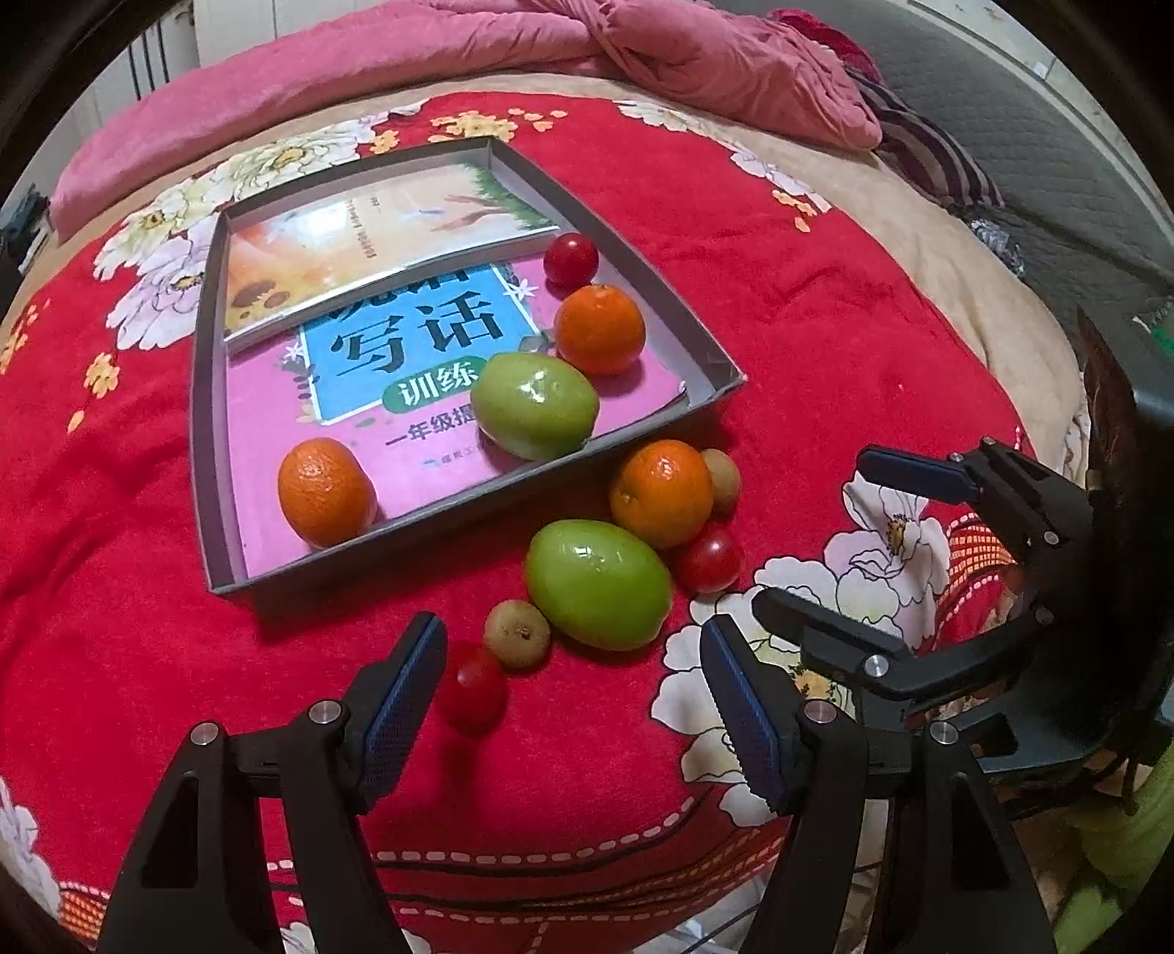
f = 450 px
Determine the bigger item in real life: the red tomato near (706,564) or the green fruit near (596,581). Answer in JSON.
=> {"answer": "green fruit"}
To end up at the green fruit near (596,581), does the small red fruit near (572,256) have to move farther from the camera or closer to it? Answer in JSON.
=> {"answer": "closer"}
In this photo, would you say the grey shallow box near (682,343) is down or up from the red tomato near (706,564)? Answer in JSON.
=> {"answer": "up"}
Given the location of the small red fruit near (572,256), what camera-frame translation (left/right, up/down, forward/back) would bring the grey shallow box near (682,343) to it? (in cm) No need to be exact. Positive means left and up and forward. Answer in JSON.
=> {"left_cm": 5, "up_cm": 5, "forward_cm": 1}
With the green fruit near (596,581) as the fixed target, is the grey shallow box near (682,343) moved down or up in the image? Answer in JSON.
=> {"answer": "down"}
